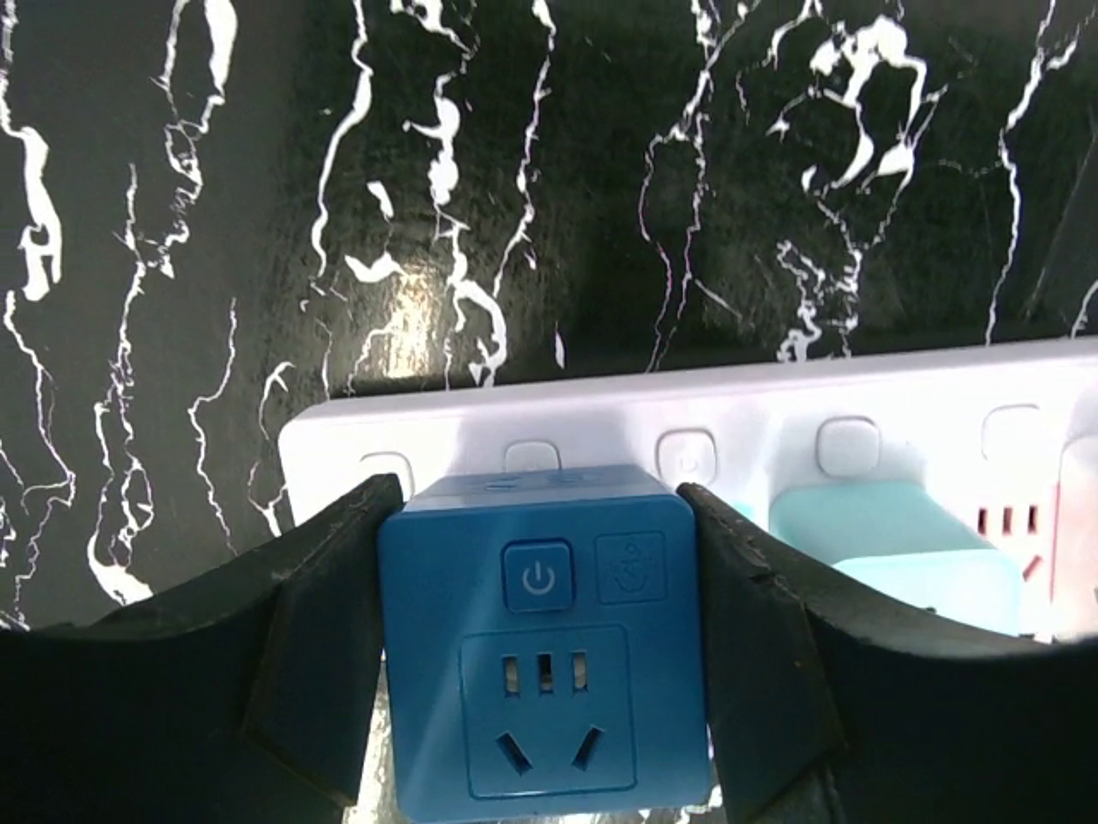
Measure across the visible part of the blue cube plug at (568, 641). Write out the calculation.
Real size ≈ 5.6 cm
Edge pixels: (387, 654), (698, 633)
Size in the image = √((698 - 387)² + (654 - 633)²) = 312 px
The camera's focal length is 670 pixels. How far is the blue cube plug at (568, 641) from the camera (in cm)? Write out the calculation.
Distance = focal length · real size / size in the image = 670 · 5.6 / 312 = 12.0 cm
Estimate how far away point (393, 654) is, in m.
0.120
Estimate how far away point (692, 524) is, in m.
0.122
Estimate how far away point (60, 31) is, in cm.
19.3
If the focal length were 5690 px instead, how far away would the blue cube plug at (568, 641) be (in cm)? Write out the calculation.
Distance = focal length · real size / size in the image = 5690 · 5.6 / 312 = 102.1 cm
